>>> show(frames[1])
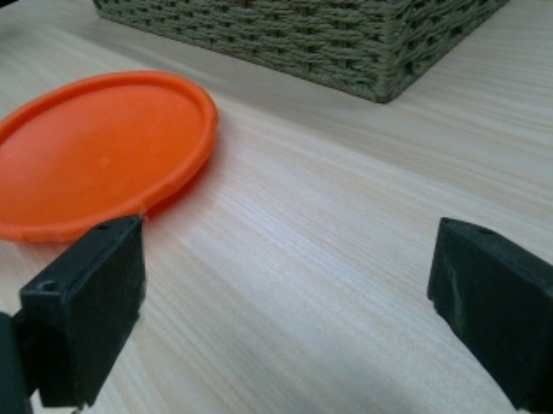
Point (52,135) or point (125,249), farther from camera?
point (52,135)
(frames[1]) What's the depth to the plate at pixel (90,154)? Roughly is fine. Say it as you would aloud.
twenty-three centimetres
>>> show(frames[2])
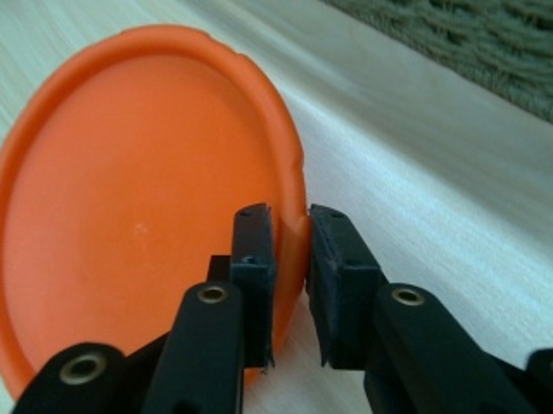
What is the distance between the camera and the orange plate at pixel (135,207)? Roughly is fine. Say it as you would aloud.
fifteen centimetres
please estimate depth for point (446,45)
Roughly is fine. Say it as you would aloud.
fifteen centimetres
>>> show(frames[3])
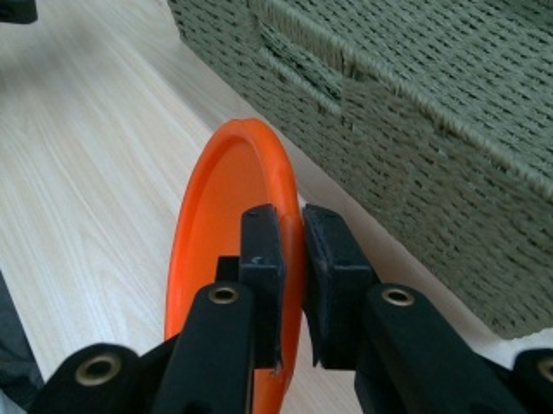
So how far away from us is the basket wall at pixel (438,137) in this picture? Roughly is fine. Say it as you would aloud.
seventeen centimetres
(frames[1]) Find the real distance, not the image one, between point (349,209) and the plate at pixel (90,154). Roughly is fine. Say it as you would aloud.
sixteen centimetres
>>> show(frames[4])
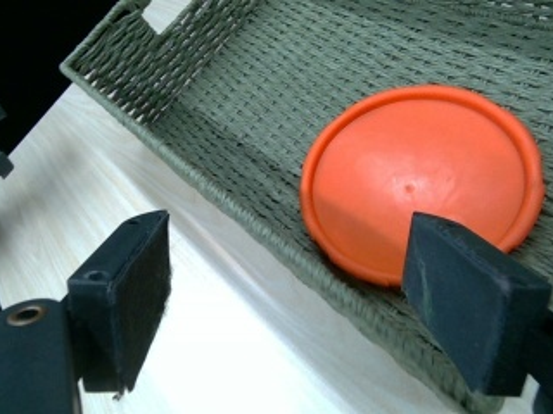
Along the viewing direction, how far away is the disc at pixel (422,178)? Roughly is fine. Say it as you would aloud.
twenty-six centimetres
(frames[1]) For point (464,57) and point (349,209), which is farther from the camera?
point (464,57)
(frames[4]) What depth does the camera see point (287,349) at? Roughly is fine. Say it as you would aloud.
twenty-seven centimetres
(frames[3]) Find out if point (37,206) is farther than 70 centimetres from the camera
no
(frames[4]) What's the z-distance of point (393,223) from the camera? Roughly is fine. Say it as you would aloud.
twenty-five centimetres
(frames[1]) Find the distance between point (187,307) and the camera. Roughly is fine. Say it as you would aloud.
fifteen centimetres
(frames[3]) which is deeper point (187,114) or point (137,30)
point (137,30)
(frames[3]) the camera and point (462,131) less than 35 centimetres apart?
yes
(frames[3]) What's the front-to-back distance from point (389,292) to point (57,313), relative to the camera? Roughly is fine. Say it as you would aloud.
nineteen centimetres
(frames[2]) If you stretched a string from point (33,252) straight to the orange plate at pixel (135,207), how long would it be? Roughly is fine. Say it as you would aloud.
six centimetres
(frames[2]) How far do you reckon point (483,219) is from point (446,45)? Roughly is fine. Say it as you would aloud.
seven centimetres
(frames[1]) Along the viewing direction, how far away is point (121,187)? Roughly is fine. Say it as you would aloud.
twenty-one centimetres
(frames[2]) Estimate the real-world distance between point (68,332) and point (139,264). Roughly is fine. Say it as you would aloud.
four centimetres
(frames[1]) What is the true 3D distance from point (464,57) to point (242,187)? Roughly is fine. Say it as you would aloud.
seventeen centimetres
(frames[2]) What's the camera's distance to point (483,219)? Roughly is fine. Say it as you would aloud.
thirteen centimetres
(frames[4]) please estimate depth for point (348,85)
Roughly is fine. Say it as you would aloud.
thirty-four centimetres
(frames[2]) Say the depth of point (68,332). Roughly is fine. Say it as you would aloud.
thirteen centimetres
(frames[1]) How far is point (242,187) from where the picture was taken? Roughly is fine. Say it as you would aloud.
twenty centimetres
